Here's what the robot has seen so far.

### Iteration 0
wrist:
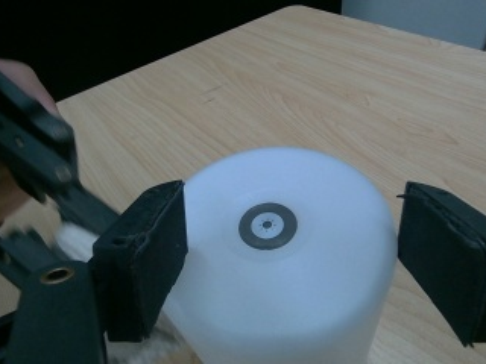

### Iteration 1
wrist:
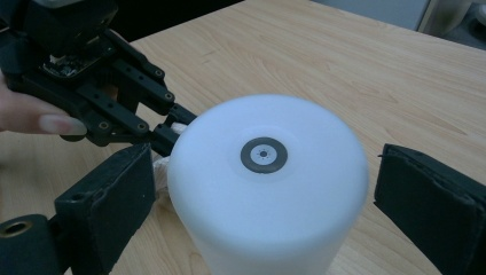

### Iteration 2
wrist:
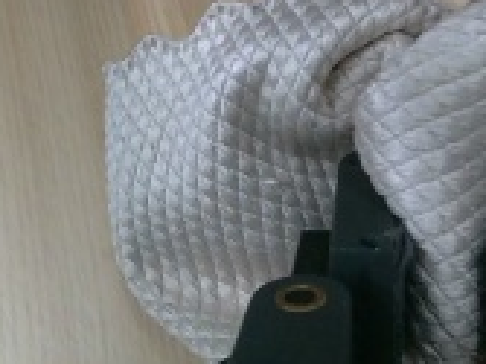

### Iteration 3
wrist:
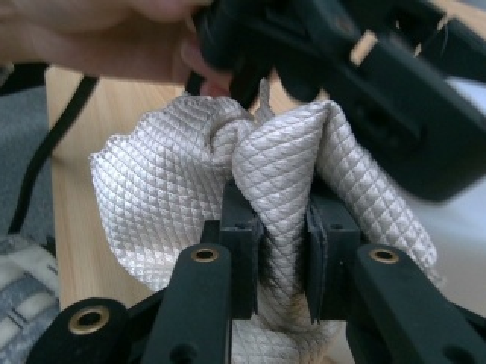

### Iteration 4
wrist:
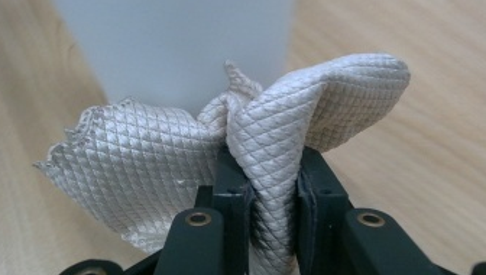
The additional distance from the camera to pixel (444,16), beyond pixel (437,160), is 6 cm.
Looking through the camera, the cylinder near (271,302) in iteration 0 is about 10 cm away.
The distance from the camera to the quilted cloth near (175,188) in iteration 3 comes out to 10 cm.
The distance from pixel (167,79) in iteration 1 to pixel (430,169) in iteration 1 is 36 cm.
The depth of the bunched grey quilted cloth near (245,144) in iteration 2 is 10 cm.
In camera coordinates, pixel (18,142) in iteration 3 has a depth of 129 cm.
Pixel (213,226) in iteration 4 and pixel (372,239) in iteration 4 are 3 cm apart.
